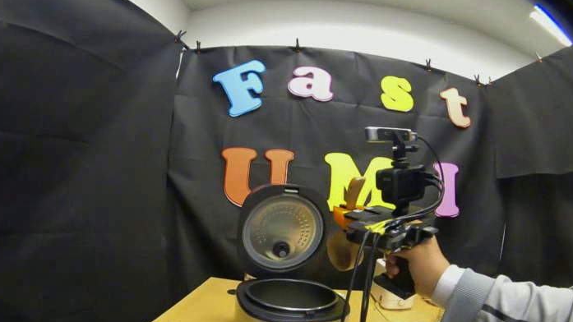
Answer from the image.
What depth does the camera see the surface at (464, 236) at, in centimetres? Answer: Depth: 108.2cm.
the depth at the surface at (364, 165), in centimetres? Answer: Close to 119.0cm.
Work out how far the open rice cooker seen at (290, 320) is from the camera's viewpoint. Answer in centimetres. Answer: It's about 34.7cm away.
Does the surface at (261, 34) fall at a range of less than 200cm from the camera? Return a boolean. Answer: true
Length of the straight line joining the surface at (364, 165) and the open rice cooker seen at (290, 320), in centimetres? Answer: The distance is about 95.3cm.
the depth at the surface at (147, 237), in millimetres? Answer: I'd estimate 927mm.
